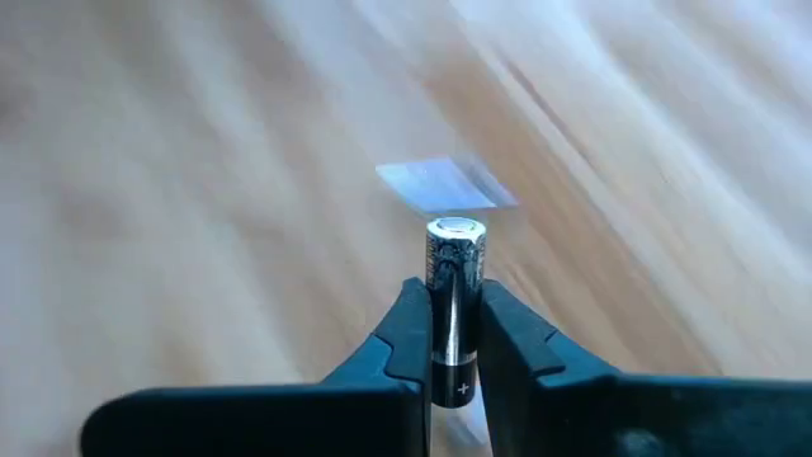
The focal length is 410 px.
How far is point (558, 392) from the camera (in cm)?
5.4
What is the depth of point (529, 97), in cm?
21.5
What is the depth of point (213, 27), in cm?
25.2
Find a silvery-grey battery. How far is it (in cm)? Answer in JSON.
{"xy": [454, 236], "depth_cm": 9.1}
